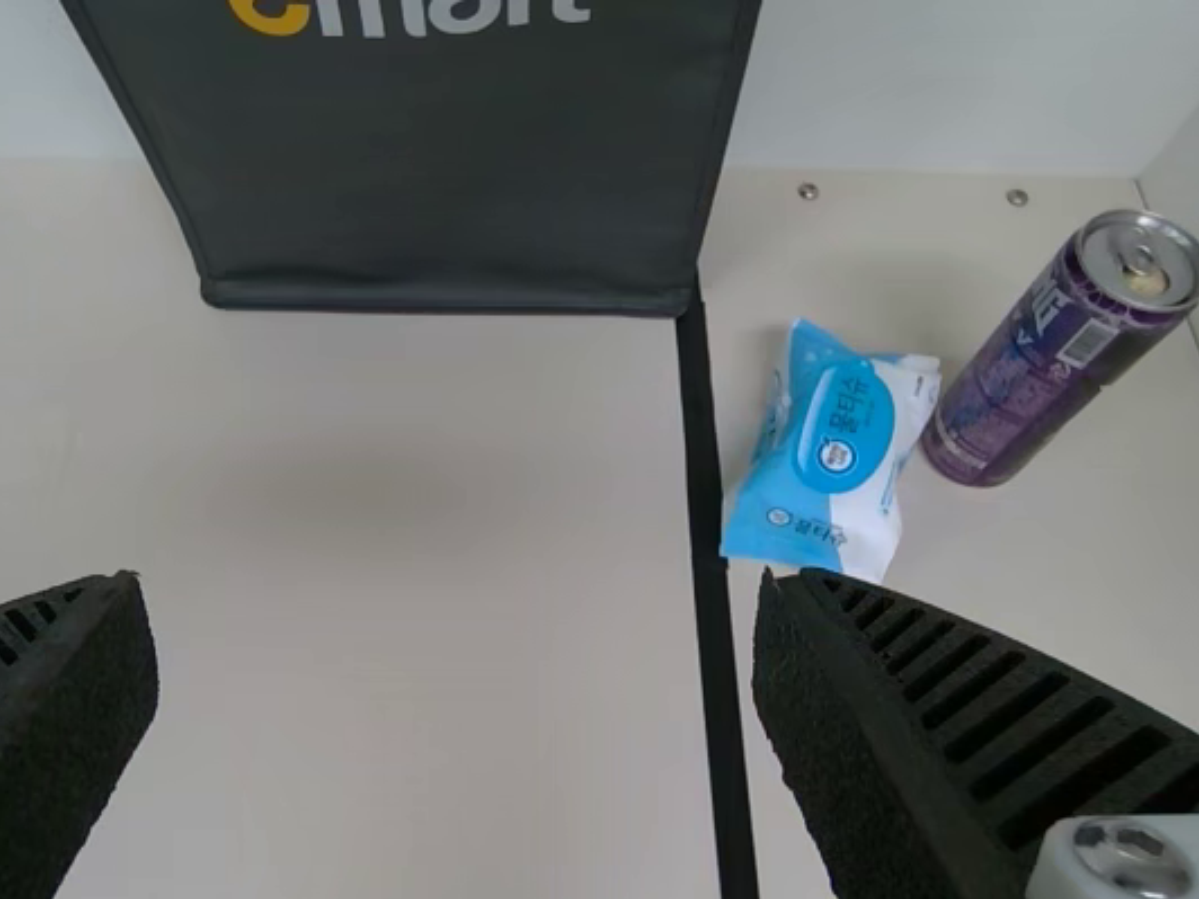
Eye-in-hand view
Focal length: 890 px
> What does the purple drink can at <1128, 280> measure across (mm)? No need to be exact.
Approx. 53 mm.
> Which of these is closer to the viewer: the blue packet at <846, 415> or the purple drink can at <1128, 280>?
The purple drink can.
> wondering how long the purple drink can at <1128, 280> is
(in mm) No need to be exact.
Approx. 157 mm.
